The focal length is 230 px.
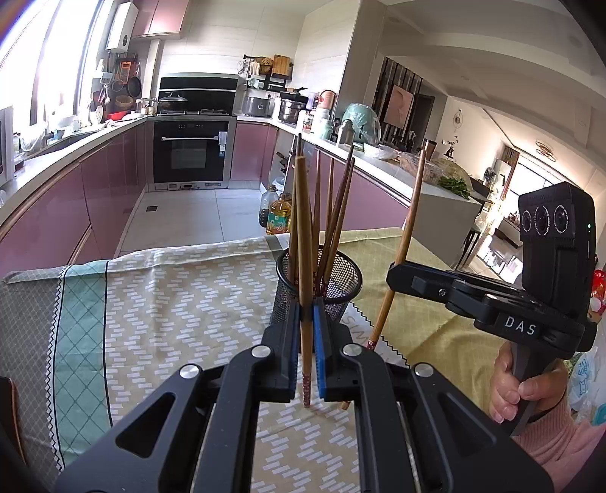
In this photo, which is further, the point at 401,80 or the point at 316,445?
the point at 401,80

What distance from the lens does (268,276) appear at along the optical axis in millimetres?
344

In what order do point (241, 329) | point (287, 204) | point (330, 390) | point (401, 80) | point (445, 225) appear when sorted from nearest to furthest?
point (330, 390) < point (241, 329) < point (445, 225) < point (287, 204) < point (401, 80)

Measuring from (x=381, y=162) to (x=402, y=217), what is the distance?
39.0cm

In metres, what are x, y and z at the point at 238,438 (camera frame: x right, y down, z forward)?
(-0.016, 0.047, 0.041)

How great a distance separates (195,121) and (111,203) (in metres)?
1.19

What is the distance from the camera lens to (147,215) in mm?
1632

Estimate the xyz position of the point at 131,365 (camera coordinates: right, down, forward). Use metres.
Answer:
(-0.185, 0.127, 0.172)

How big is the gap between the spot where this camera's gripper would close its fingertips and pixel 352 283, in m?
0.12

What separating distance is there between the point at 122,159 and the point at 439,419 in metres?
1.82

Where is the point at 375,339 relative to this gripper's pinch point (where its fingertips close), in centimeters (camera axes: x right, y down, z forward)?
(5.5, 3.7, 3.2)

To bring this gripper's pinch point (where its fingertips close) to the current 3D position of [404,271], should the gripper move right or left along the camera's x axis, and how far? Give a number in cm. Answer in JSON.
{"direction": "right", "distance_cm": 6.5}

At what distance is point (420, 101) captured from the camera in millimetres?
3302

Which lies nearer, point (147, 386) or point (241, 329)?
point (147, 386)

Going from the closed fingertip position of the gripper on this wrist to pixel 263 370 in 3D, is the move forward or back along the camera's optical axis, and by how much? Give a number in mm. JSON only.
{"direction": "back", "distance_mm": 59}

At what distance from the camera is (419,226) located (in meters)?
0.79

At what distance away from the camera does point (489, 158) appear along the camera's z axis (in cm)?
453.1

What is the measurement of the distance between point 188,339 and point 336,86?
193.6 cm

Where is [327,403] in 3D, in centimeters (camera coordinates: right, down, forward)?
(2.3, 16.3, 20.1)

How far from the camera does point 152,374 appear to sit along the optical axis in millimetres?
175

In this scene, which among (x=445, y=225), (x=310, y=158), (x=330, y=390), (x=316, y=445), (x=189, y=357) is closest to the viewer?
(x=330, y=390)

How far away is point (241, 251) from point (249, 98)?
7.740 feet

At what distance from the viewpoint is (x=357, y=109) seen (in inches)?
58.33

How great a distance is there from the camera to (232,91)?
2.08m

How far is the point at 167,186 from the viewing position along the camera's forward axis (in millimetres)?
2029

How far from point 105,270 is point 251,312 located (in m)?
0.23

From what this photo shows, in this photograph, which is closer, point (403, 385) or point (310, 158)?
point (403, 385)
